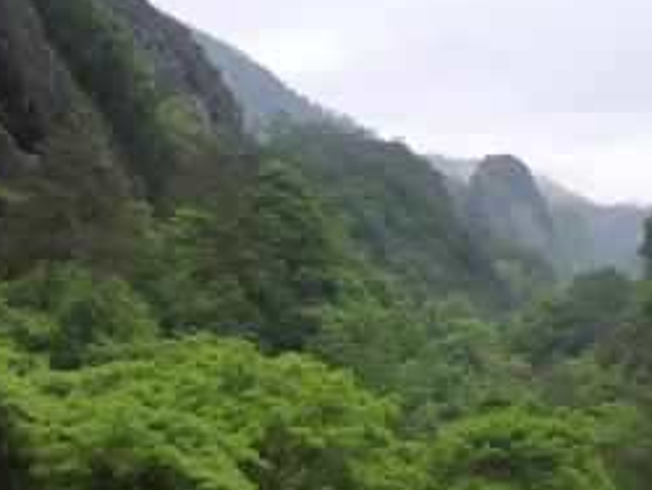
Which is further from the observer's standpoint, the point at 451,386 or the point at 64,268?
the point at 451,386

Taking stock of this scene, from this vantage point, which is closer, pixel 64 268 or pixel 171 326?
pixel 64 268

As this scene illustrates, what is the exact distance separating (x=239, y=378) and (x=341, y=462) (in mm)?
2792

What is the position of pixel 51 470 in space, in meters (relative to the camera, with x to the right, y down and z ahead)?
(-3.60, 3.04, 14.97)

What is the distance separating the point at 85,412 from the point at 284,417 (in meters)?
4.20

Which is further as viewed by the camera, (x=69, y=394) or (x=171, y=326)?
(x=171, y=326)

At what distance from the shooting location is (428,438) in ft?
109

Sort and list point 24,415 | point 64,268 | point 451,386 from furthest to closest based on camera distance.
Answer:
point 451,386
point 64,268
point 24,415

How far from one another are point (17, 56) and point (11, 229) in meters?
16.9

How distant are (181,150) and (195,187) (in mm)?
6093

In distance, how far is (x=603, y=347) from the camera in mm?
73600

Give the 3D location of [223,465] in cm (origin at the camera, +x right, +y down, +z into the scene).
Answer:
(-149, 332, 1633)

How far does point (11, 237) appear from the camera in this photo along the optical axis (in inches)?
1267

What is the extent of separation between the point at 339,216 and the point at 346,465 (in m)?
61.7

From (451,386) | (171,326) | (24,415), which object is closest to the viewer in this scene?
(24,415)

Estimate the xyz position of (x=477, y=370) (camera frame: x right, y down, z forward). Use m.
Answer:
(9.92, 8.23, 68.88)

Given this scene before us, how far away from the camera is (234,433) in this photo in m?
18.7

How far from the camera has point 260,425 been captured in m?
18.9

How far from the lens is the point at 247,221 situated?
45.9 m

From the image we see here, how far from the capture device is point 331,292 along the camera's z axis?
49.0m

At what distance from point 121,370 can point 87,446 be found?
13.7 feet

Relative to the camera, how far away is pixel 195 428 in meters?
16.7

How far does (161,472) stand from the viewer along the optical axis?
1602 cm
